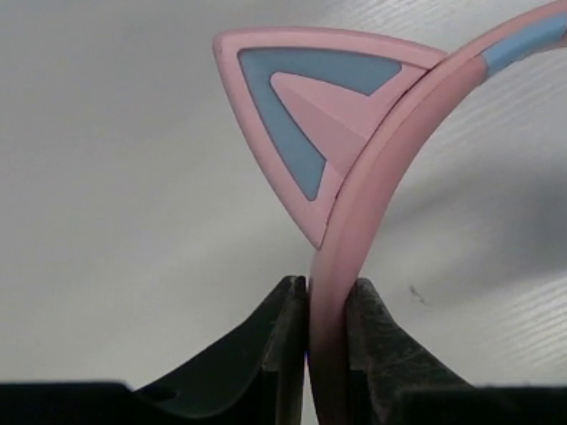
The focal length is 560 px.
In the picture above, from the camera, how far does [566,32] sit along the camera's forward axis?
0.409 feet

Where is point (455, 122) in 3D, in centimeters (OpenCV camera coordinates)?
(8.5, -4.4, 27.0)

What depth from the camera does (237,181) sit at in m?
0.295

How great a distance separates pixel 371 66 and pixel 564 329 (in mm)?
211

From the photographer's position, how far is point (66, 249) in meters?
0.317

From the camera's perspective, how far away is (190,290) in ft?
1.006

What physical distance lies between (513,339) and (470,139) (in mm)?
105

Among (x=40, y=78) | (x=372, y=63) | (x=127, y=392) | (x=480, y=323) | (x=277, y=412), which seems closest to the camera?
(x=127, y=392)

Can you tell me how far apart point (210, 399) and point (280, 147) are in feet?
0.230

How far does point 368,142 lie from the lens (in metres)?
0.127

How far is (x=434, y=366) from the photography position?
0.274 feet

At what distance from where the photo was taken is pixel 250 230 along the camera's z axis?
0.972 ft

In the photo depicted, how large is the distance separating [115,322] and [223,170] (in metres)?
0.104

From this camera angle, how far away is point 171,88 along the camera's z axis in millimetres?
296

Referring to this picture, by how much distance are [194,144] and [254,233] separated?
5.5cm

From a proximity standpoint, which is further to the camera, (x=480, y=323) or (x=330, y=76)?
(x=480, y=323)

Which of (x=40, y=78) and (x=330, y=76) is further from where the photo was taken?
(x=40, y=78)

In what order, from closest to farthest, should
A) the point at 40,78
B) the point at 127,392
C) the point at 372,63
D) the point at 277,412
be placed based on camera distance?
the point at 127,392
the point at 277,412
the point at 372,63
the point at 40,78

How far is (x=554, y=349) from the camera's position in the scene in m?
0.273

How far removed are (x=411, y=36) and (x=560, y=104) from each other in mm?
80

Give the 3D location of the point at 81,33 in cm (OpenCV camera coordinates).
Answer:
(-10.3, -9.1, 30.2)

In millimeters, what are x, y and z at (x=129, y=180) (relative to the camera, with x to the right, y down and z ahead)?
(-80, -17, 306)

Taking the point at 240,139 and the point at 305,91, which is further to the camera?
the point at 240,139
